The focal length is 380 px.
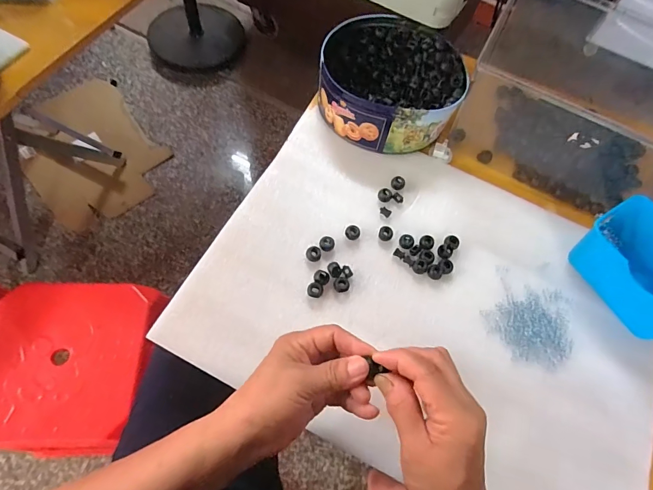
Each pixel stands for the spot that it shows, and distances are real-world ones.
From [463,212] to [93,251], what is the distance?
89.8cm

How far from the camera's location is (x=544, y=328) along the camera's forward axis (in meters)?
0.429

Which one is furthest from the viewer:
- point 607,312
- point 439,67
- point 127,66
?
point 127,66

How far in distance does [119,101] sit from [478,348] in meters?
1.230

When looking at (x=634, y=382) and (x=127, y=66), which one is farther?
(x=127, y=66)

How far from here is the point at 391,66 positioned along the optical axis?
1.847ft

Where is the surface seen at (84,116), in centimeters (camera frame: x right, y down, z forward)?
(-72.5, -38.4, 114.3)

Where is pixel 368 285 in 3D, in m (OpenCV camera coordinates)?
(0.049, 0.046, 0.440)

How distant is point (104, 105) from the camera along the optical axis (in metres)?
1.165

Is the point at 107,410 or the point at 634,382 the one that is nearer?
the point at 634,382

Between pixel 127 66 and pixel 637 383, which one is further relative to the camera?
pixel 127 66

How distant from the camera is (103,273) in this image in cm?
94.8

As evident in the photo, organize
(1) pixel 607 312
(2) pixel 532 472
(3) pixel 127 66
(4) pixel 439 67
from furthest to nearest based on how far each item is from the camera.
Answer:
(3) pixel 127 66
(4) pixel 439 67
(1) pixel 607 312
(2) pixel 532 472

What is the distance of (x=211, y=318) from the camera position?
0.401 meters

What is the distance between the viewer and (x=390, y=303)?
0.435 meters

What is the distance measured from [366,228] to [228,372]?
0.744ft

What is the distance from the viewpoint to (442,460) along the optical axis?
253 mm

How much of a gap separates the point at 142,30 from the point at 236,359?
1305 mm

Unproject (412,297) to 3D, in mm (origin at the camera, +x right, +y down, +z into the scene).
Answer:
(99, 60, 439)

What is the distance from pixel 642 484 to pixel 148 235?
1.033 meters

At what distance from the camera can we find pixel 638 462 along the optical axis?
39.0 centimetres

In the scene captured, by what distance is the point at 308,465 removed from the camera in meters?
0.797

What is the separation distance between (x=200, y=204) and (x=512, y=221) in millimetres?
842
